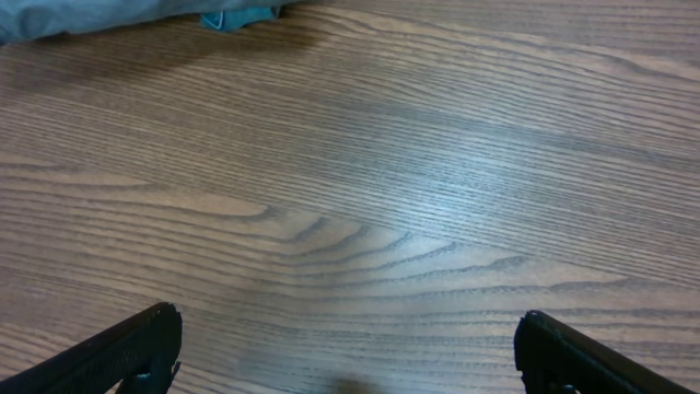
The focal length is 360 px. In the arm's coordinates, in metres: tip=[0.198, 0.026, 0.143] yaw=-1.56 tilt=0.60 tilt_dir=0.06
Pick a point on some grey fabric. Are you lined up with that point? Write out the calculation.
Grey fabric: at (33, 18)
Going straight down, the gripper lands at: (357, 279)
Error right in the picture ≈ -0.184 m
Error up in the picture ≈ 0.150 m
Picture right, in the arm's axes = (cos(yaw), sin(yaw)) = (cos(-1.56), sin(-1.56)) = (0.011, -1.000)
Picture up, in the arm's axes = (-sin(yaw), cos(yaw)) = (1.000, 0.011)
Move = error right × picture right + error up × picture up = -0.184 × (0.011, -1.000) + 0.150 × (1.000, 0.011) = (0.148, 0.186) m
Goal = tip + move = (0.198, 0.026) + (0.148, 0.186) = (0.346, 0.212) m
Length of the move = √(0.148² + 0.186²) = 0.238 m
Lined up (within 0.02 m)? 0.238 ≥ 0.02, so no
